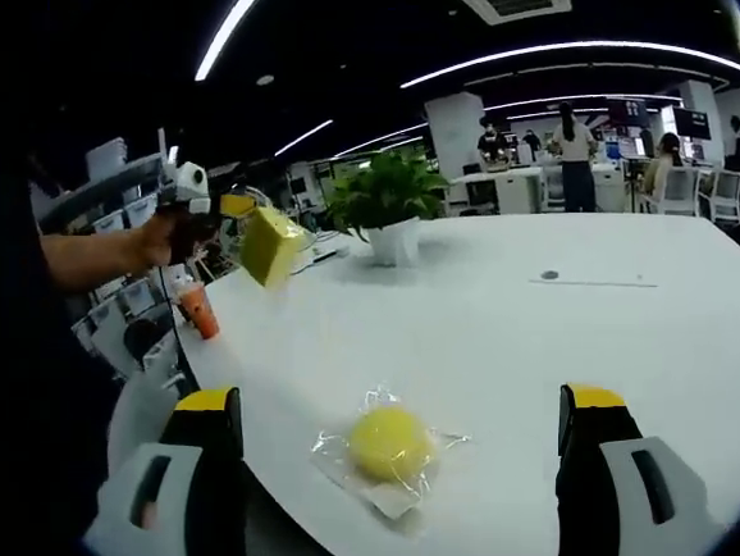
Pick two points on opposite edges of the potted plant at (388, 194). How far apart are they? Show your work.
Real size ~ 25.9 cm
Edges: (367, 241), (404, 161)
Size in pixels = sqrt((404 - 367)**2 + (241 - 161)**2) = 88 px
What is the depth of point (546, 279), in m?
0.531
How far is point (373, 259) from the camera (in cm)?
98.3
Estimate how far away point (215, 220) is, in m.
0.308
